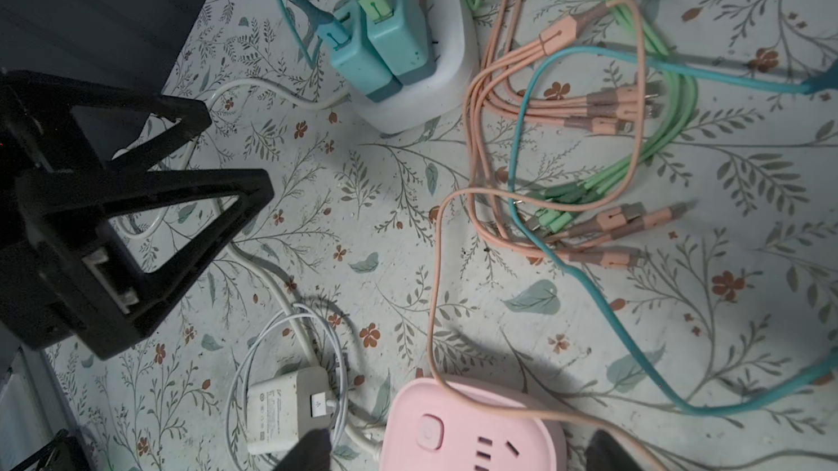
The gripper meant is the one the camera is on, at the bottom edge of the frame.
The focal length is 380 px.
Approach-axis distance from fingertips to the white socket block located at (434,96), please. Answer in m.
0.213m

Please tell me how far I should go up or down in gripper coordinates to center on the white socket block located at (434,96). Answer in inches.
1.9in up

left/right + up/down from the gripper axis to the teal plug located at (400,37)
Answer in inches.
1.2in left, 3.3in up

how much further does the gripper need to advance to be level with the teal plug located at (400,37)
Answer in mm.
187mm

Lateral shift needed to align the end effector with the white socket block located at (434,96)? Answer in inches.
0.5in left

